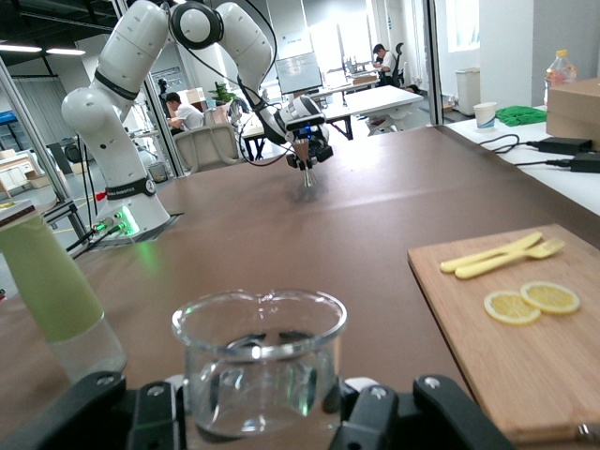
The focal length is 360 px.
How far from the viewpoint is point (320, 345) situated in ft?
0.36

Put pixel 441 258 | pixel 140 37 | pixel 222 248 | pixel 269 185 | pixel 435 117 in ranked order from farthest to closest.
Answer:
pixel 435 117
pixel 269 185
pixel 140 37
pixel 222 248
pixel 441 258

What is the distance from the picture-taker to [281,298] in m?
0.17

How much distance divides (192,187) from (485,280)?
1.18 metres

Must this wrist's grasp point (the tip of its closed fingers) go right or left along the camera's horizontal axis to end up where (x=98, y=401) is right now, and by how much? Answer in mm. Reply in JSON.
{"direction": "left", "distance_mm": 44}

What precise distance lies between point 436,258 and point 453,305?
0.12m

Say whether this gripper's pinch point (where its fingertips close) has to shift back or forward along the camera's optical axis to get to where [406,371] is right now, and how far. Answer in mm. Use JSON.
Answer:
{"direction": "forward", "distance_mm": 230}

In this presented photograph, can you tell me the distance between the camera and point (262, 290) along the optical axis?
614 millimetres

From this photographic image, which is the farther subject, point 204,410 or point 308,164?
point 308,164

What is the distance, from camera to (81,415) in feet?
0.30

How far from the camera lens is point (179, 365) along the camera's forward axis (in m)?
0.48

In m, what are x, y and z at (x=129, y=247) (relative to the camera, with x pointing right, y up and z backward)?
(-0.454, -0.056, -0.950)

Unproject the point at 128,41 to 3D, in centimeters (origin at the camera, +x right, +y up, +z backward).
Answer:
(-42.9, 45.7, -88.8)

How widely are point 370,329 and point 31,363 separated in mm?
526

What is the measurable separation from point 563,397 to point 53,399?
1.911ft

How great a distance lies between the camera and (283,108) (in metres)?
1.02

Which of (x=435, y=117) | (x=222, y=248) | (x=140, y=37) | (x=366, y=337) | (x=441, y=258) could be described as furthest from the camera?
(x=435, y=117)

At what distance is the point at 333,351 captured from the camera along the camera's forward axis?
12.1 cm

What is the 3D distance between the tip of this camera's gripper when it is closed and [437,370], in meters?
0.29

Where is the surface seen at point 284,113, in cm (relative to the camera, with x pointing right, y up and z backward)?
(-5.0, 31.2, -100.4)

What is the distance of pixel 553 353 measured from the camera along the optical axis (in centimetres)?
35.2

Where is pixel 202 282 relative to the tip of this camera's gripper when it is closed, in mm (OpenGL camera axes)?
(-179, -47, -522)

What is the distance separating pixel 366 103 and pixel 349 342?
2671 mm

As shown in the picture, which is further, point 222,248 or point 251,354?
point 222,248

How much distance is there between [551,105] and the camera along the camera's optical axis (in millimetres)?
1033

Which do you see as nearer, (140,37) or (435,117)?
(140,37)
